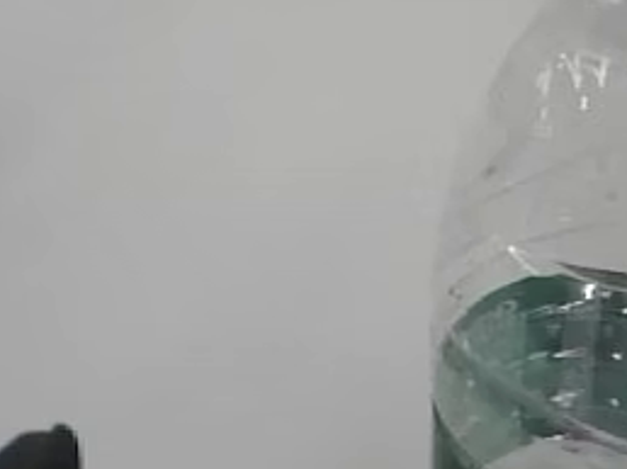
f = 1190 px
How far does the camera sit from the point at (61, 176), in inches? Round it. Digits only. 16
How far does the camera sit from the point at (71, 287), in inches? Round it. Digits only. 14
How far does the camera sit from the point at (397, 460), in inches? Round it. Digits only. 12
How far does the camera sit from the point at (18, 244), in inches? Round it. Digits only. 15
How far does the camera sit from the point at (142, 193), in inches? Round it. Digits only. 16
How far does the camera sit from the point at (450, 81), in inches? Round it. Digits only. 18
